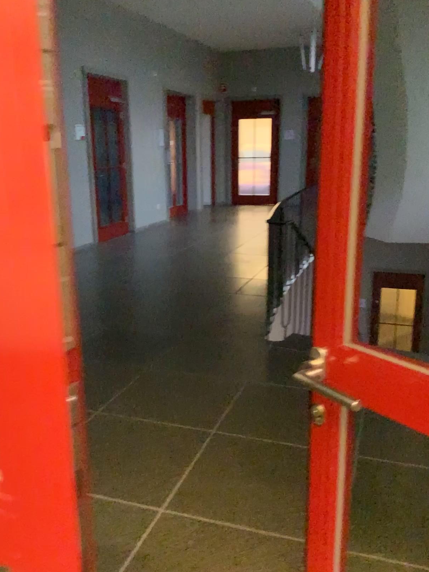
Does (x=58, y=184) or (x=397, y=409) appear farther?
(x=397, y=409)

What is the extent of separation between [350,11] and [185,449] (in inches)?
88.5

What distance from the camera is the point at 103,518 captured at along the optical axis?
219 centimetres

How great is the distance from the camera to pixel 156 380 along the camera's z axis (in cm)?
354

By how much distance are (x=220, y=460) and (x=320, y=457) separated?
163cm

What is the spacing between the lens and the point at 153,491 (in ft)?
7.85

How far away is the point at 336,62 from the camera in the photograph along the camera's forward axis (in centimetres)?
92

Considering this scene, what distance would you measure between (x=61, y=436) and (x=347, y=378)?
1.91 feet

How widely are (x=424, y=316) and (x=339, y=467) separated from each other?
1.01 m

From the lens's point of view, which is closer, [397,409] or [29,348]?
[29,348]

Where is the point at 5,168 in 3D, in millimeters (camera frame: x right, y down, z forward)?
(-176, -99, 472)

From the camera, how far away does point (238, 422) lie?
302cm

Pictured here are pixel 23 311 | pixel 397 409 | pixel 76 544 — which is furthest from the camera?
pixel 397 409

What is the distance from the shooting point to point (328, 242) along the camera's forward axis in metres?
1.01

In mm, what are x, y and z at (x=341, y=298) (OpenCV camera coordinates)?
(230, 22, 1019)

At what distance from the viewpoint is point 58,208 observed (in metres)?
0.53

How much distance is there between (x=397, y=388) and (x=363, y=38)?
1.88 ft

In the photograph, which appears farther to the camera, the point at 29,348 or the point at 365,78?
the point at 365,78

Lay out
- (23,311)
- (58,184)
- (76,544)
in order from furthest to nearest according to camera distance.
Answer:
(76,544) → (58,184) → (23,311)

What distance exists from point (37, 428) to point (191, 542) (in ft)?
5.78

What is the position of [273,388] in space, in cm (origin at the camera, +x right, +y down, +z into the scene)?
(36, 63, 347)

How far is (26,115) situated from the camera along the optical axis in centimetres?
48

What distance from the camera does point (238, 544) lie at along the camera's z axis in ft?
6.87
